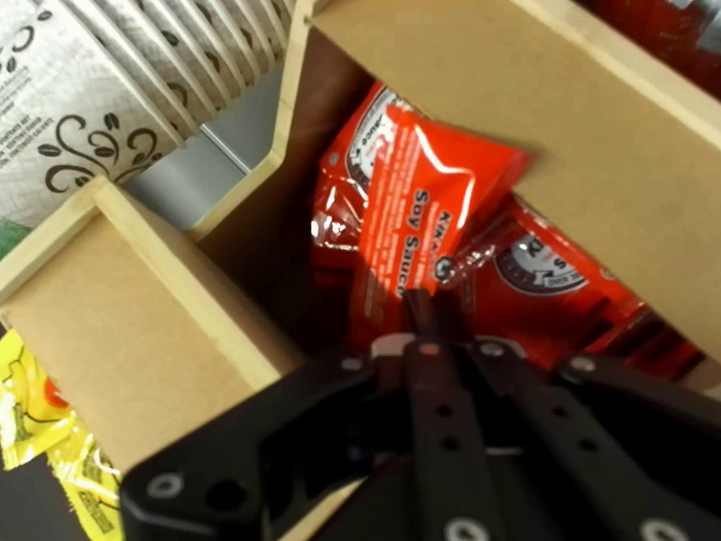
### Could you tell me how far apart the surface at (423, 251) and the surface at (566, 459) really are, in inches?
3.3 in.

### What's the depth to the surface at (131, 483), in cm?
8.1 cm.

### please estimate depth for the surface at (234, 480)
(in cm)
8.6 cm.

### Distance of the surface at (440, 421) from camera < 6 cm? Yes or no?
No.

